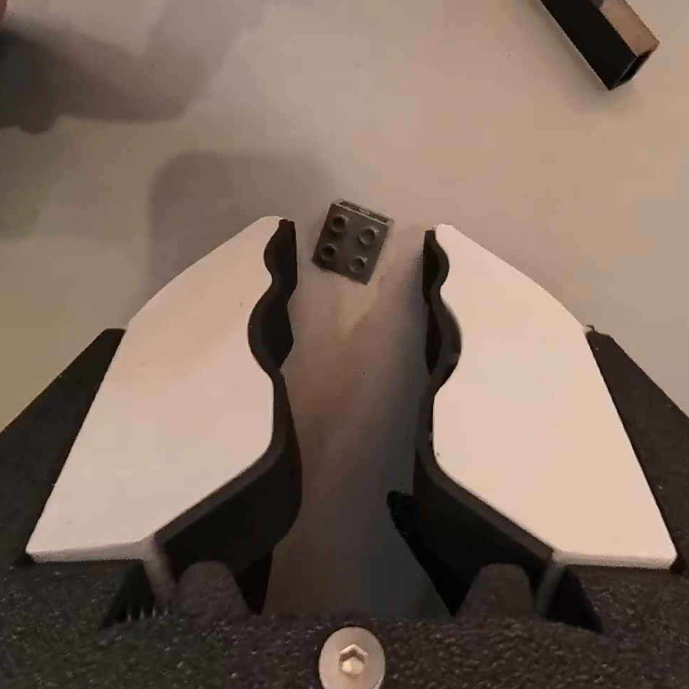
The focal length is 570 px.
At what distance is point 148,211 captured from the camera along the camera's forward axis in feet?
0.493

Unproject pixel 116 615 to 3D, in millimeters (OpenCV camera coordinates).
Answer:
(-23, 26, 62)

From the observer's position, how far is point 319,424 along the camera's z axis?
14.3 centimetres

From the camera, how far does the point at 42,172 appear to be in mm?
152

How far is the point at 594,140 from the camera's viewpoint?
14.9 cm

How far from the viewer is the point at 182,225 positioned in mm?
150

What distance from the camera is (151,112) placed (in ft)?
0.505

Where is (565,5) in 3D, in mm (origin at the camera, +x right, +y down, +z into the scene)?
(62, -96, 147)

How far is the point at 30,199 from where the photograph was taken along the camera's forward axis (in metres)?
0.152

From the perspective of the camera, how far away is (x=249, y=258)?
0.109 meters

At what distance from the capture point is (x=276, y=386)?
0.084m
